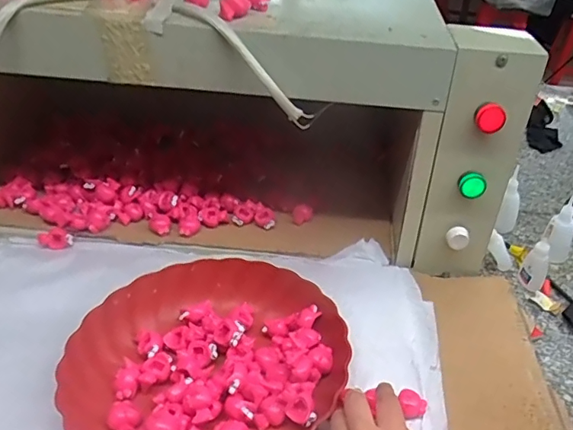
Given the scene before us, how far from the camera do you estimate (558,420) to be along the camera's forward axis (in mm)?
438

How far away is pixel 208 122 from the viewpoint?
80.8cm

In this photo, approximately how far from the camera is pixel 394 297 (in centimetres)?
55.7

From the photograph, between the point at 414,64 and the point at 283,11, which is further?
the point at 283,11

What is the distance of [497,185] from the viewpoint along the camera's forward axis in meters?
0.553

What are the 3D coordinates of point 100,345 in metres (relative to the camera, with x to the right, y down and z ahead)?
(-0.175, 0.125, 0.487)

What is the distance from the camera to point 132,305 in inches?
20.52

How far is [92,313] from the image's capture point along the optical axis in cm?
49.3

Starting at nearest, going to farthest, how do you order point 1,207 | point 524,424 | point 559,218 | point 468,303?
point 524,424, point 468,303, point 559,218, point 1,207

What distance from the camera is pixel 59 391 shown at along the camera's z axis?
42.5 centimetres

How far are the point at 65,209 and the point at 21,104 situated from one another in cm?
25.0

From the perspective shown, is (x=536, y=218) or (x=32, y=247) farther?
(x=536, y=218)

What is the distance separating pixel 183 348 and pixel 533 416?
342mm

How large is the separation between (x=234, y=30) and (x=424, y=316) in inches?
13.59

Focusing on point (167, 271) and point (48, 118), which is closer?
point (167, 271)

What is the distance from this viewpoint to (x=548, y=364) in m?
0.500

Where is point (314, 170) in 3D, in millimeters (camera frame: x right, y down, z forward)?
(46, -71, 805)

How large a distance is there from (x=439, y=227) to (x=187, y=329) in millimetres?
306

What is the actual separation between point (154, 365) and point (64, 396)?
3.07 inches

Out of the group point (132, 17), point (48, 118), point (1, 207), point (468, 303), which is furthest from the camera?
point (48, 118)

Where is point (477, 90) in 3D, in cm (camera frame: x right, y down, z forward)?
(19.1, -12.4, 49.1)

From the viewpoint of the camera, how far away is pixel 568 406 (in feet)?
1.504

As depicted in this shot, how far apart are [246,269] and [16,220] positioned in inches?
12.81
